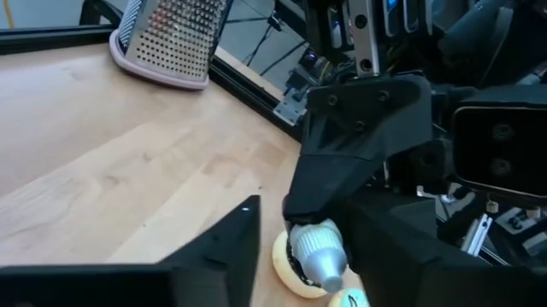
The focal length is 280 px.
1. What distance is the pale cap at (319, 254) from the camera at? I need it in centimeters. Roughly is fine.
Roughly 9 cm from the viewpoint.
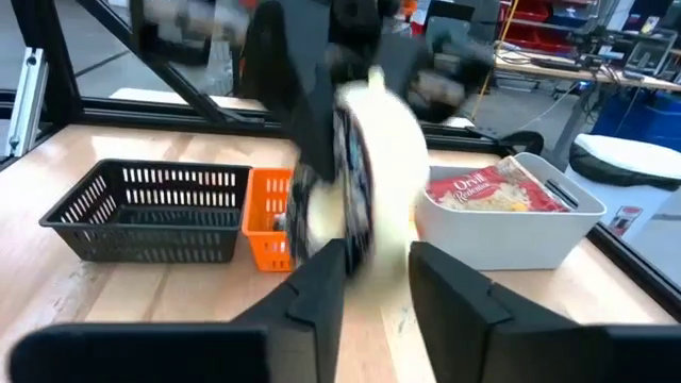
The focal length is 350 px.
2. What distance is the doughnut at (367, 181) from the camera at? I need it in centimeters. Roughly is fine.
Roughly 11 cm from the viewpoint.
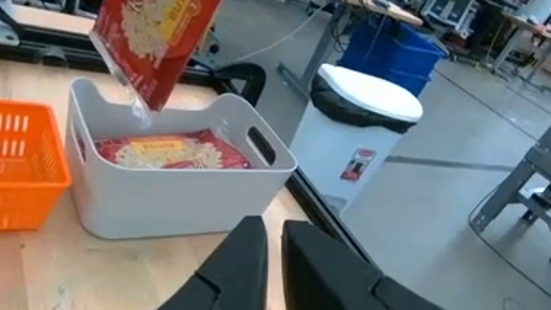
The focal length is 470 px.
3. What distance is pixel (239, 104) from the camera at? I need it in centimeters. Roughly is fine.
Roughly 51 cm from the viewpoint.
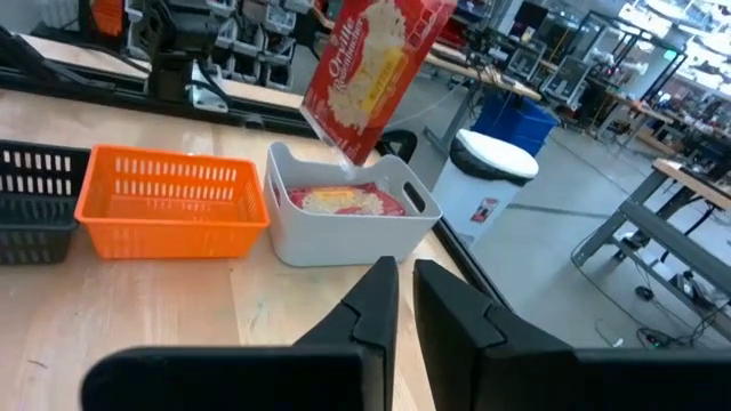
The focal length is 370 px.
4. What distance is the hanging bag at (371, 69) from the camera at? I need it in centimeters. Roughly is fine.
Roughly 32 cm from the viewpoint.
